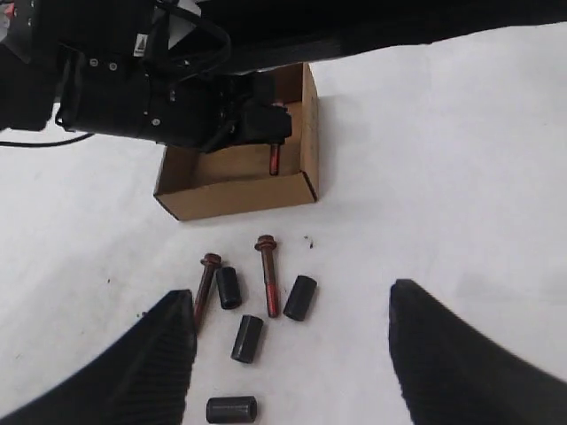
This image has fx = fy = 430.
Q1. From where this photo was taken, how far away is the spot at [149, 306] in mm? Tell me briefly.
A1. From the viewpoint of this photo, the spot at [149, 306] is 393mm away.

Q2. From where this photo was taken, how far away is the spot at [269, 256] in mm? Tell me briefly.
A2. From the viewpoint of this photo, the spot at [269, 256] is 378mm away.

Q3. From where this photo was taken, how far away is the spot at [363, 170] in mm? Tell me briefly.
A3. From the viewpoint of this photo, the spot at [363, 170] is 410mm away.

